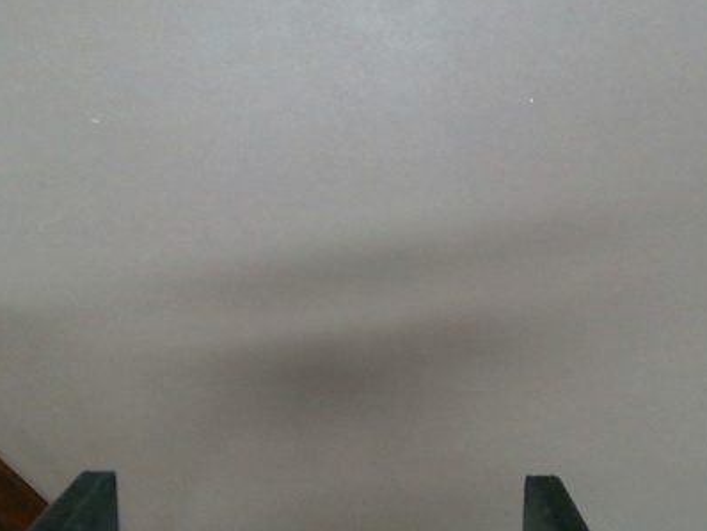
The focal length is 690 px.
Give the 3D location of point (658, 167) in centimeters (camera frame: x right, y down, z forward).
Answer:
(23.9, -7.7, 53.0)

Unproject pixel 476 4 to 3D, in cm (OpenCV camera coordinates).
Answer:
(9.2, -19.5, 50.3)

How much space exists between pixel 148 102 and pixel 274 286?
0.174 meters

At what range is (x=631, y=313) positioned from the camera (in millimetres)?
561

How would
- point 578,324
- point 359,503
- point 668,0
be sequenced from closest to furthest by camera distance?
point 668,0 < point 578,324 < point 359,503

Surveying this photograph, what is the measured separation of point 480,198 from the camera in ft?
1.770

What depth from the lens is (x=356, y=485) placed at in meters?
0.604

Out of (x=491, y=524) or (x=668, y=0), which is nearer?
(x=668, y=0)

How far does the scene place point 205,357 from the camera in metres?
0.577

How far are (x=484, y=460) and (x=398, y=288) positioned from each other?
171mm

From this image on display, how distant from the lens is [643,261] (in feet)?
1.804

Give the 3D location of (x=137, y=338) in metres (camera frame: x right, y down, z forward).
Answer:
(-0.177, 0.059, 0.573)

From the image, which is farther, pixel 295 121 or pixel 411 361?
pixel 411 361

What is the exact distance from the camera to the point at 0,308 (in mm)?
568

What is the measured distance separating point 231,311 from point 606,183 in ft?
1.038

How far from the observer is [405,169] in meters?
0.535

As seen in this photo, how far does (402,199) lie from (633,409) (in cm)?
26.6

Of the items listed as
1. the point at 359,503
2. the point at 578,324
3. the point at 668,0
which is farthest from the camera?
the point at 359,503

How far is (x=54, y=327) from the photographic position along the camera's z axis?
1.875 ft

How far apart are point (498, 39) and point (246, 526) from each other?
1.504ft

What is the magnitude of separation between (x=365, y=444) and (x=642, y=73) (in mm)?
374

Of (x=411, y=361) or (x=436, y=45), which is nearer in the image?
(x=436, y=45)

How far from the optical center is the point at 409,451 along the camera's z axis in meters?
0.595
